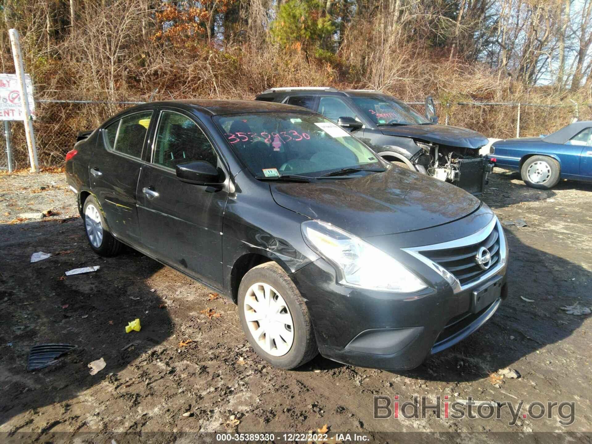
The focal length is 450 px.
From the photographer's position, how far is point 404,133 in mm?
7391

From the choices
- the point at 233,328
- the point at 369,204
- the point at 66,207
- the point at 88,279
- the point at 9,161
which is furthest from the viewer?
the point at 9,161

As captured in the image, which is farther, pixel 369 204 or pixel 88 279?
pixel 88 279

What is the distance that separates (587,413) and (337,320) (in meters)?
1.67

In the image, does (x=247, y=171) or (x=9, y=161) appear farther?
(x=9, y=161)

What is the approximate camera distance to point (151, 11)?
14258 millimetres

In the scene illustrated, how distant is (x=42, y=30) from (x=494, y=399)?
47.1ft

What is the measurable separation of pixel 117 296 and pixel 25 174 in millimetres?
7620

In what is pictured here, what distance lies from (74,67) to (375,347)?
12653mm

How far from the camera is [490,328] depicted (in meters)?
3.79

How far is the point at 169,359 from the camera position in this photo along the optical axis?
3.32 metres

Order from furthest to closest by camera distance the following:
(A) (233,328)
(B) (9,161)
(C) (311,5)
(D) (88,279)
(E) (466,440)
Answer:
(C) (311,5)
(B) (9,161)
(D) (88,279)
(A) (233,328)
(E) (466,440)

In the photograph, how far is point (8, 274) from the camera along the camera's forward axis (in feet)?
15.7

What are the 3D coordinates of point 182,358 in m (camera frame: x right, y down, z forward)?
(-0.84, 1.01, 3.33)

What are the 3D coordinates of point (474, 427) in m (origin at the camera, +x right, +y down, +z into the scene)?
(1.06, 1.23, 2.68)

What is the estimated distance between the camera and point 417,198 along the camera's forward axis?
341 centimetres

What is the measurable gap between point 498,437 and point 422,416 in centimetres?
43

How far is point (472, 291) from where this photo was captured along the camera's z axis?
288 cm

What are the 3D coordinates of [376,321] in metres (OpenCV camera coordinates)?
(0.48, 0.59, 2.69)

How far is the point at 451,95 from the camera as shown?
16922mm

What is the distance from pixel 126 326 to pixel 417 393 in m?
2.37

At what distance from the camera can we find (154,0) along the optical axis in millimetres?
15203

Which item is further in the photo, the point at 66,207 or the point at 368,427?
the point at 66,207
